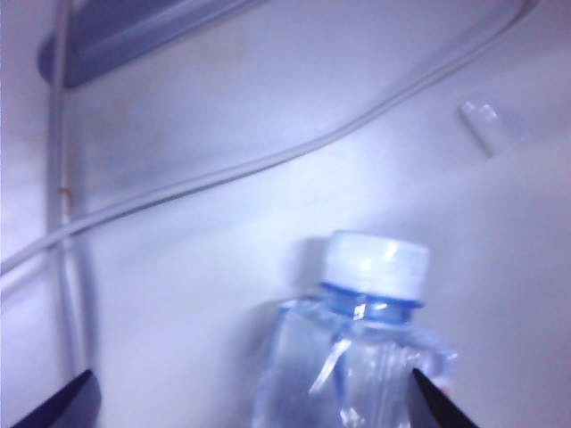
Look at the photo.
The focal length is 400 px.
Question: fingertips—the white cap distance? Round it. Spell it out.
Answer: Two inches.

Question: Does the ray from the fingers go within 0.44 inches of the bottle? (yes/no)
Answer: No.

